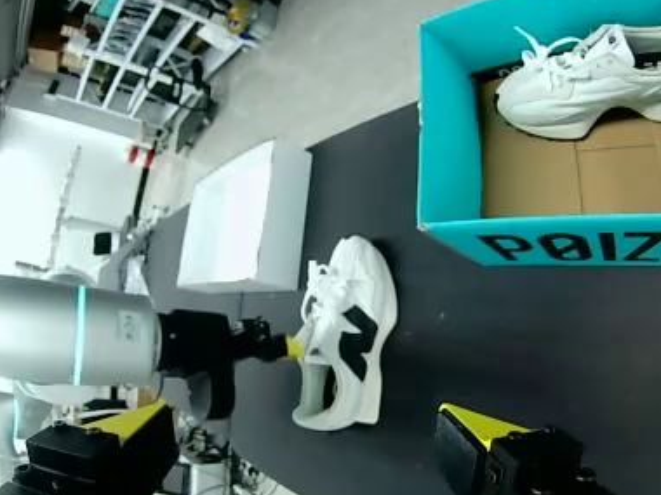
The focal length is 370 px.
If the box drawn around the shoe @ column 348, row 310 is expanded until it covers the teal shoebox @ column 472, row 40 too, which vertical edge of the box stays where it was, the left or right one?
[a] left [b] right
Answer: a
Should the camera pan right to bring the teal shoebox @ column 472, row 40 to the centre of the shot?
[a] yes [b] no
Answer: a
